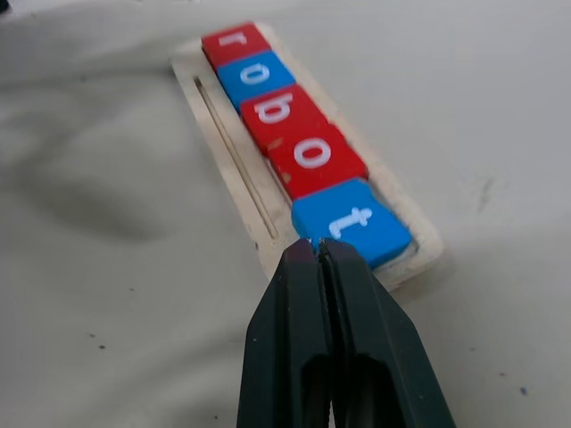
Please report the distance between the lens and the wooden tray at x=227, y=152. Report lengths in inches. 6.2 inches
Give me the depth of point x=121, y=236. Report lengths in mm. 140 millimetres
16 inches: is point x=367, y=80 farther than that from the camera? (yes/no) no
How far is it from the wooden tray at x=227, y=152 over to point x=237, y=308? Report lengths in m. 0.071 metres
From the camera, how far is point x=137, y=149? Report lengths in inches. 6.6 inches
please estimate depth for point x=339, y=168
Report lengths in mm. 139 millimetres
